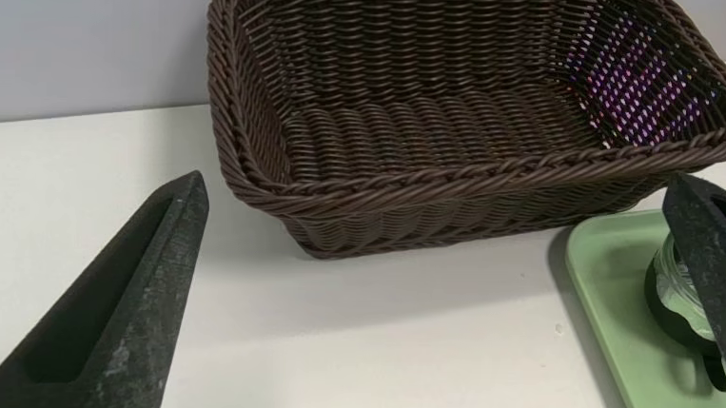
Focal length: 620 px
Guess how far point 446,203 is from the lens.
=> 0.328 m
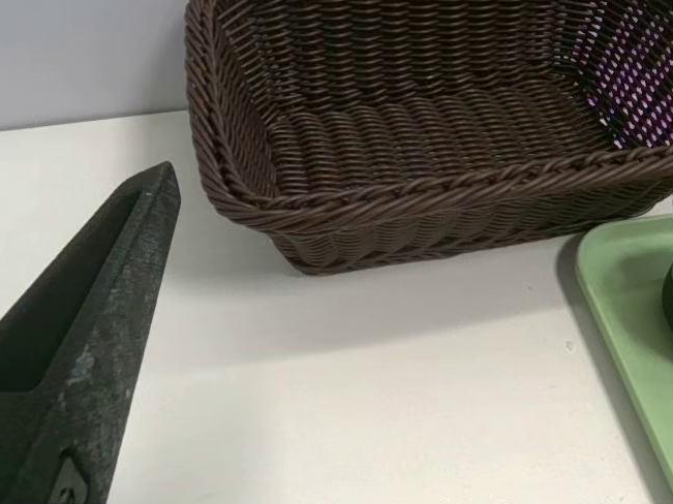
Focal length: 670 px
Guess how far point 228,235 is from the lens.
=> 0.412 m
